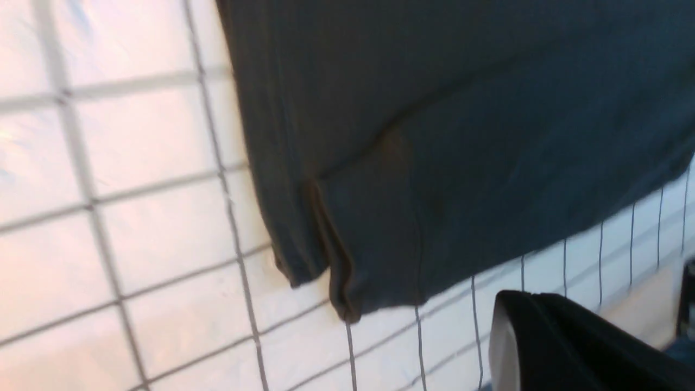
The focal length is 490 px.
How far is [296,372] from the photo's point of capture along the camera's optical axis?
0.844ft

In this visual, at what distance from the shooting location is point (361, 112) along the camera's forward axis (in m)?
0.244

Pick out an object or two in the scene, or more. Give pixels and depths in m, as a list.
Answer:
- cuff [336,271]: 0.256 m

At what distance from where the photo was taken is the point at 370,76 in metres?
0.244

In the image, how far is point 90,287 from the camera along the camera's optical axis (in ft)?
0.632

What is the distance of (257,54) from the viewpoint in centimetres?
21.3

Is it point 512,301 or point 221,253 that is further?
point 221,253

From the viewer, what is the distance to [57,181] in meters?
0.177

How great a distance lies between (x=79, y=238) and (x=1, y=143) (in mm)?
42

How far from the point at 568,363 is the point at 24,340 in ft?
0.623

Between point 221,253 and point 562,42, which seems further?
point 562,42

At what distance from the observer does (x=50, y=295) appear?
185 mm

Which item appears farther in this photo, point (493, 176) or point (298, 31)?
point (493, 176)

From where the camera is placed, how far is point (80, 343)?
196mm

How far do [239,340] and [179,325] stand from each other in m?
0.031

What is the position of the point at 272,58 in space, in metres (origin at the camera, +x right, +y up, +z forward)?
(-0.034, 0.063, 0.216)

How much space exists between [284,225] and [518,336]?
15.3 centimetres

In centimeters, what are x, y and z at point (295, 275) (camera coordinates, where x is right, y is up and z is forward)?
(-2.7, -3.7, 24.2)
